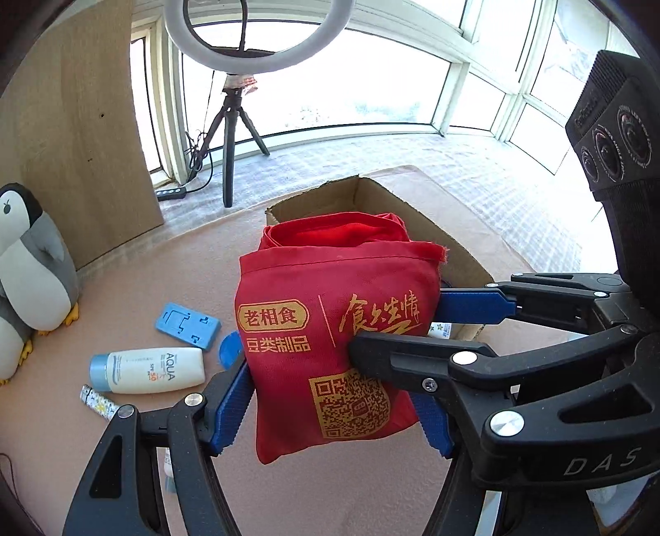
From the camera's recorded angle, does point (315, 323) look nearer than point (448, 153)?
Yes

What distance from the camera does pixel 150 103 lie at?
0.27 m

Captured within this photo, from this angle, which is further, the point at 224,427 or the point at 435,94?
the point at 435,94

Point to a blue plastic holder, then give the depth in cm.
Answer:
(188, 326), 24.2 cm

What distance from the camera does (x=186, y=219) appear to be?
0.35 meters

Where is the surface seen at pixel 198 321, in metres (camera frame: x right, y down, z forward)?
(-0.144, 0.044, 0.247)

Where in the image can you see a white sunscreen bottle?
[153,371]

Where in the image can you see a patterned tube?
[99,402]

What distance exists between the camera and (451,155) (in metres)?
0.67

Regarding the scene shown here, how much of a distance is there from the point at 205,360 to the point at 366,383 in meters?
0.20

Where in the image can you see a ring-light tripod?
(229,136)

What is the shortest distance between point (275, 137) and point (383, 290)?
55.6 cm

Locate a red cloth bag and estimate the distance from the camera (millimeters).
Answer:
(330, 322), 90 millimeters

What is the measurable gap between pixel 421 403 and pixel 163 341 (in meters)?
0.27

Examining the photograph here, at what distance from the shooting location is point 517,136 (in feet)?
3.42

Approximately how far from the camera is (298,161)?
0.49 meters

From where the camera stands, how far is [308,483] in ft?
0.57

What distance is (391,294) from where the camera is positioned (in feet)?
0.32

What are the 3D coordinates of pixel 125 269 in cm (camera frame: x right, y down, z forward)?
(-29.5, -1.7, 27.5)

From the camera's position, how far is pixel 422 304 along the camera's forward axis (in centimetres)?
10.2

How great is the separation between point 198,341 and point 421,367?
0.24 m

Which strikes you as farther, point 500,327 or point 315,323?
point 500,327
